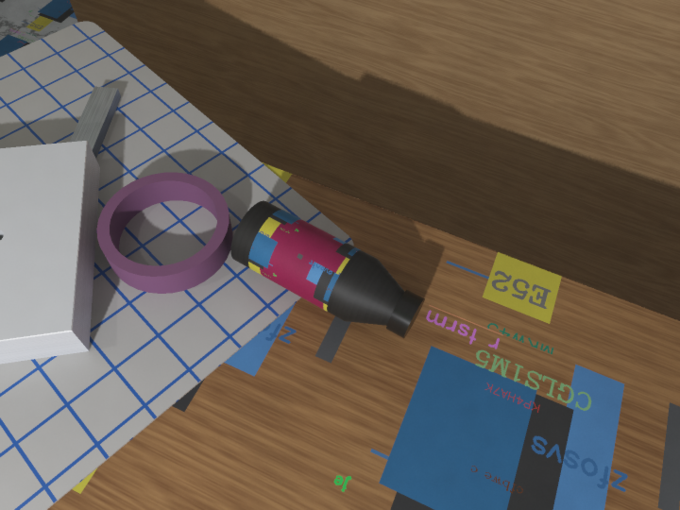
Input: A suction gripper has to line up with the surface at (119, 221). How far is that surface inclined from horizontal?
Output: 90°
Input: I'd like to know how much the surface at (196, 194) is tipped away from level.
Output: 90°
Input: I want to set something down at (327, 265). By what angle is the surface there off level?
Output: 20°
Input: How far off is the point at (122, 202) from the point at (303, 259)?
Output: 0.150 meters
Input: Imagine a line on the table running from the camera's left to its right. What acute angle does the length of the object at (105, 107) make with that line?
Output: 87°
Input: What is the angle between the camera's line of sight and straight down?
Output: 33°
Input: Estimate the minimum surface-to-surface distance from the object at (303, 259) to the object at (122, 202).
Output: 0.011 meters
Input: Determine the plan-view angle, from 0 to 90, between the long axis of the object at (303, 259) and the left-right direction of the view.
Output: 31°
